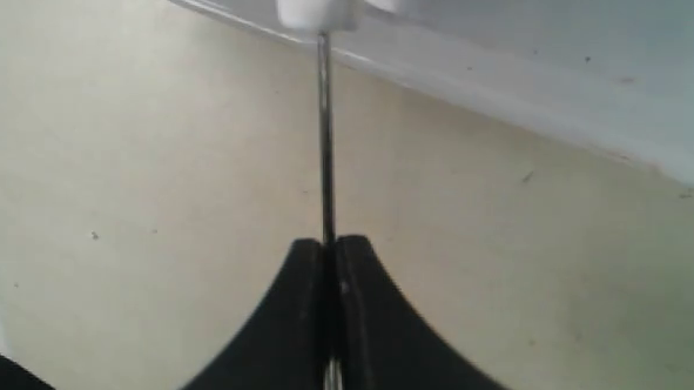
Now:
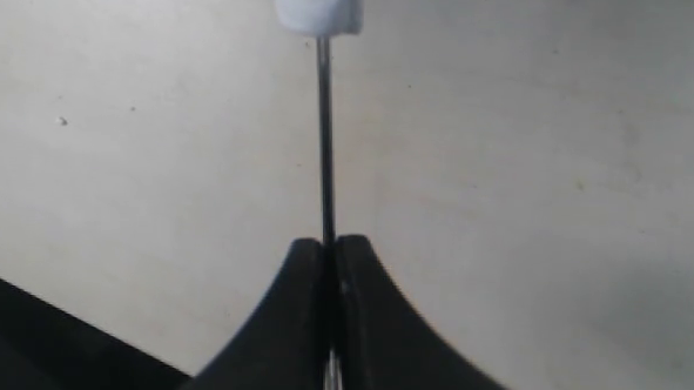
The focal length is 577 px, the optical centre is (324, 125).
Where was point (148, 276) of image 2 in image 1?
[163, 381]
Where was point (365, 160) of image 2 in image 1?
hidden
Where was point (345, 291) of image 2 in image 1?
on the gripper
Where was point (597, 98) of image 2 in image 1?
[545, 267]
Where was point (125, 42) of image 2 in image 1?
[153, 173]
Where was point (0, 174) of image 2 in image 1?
[38, 275]
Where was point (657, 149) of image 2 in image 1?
[595, 317]
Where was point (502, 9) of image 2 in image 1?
[466, 184]
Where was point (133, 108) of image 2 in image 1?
[157, 230]
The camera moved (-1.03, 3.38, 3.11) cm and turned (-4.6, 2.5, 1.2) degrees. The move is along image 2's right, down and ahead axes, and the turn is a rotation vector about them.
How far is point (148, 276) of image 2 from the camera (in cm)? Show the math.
Match in image 1: (163, 381)
Lens distortion: small
Without the rotation = (163, 381) rotated by (4.6, -2.5, -1.2) degrees = (146, 334)
Disparity in y = 334 - 276 = 58 px
Pixels from centre = 334 - 125 = 209 px
Depth = (focal length * move down - pixels from centre * move ahead) / disparity = (577 * 3.38 - 209 * 3.11) / 58 = (1950.26 - 649.99) / 58 = 1300.27 / 58 = 22.4 cm
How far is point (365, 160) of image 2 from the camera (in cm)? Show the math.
Match in image 1: hidden, so can't triangulate
Estimated depth ≈ 18.0 cm
